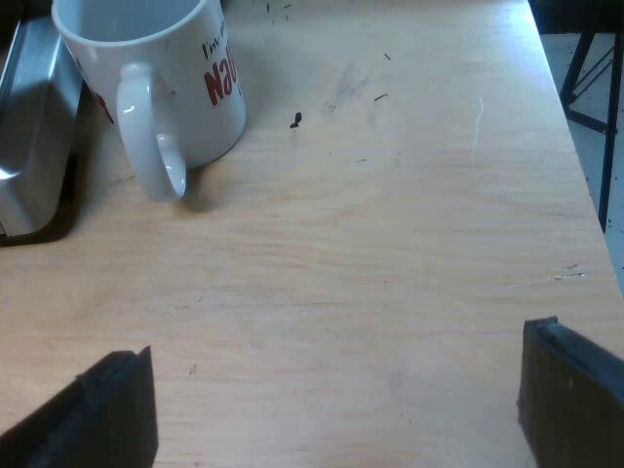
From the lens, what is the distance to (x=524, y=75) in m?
0.384

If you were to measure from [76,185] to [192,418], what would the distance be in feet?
0.546

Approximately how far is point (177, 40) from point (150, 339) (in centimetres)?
14.8

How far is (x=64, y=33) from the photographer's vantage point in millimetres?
288

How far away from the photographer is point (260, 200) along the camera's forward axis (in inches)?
13.60

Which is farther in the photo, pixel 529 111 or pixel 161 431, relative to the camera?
pixel 529 111

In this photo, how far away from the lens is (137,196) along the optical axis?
35.3 cm

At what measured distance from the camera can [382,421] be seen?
10.74 inches

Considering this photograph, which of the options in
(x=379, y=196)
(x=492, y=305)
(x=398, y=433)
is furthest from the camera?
(x=379, y=196)

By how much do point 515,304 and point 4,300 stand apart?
26.7cm

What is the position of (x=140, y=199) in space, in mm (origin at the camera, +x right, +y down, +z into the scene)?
(-106, -27, 352)

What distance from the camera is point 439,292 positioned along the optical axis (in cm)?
30.5

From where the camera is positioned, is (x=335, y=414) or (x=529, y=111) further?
(x=529, y=111)

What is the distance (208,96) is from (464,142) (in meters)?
0.152

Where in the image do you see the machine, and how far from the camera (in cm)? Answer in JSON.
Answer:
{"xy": [34, 136], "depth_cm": 31.5}

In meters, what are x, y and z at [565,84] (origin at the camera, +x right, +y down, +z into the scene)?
(0.517, -0.341, 1.274)

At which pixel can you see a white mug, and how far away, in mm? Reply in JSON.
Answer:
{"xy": [156, 78], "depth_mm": 296}

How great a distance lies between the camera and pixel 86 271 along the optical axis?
32.8 centimetres

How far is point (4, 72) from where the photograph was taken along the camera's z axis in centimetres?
33.2
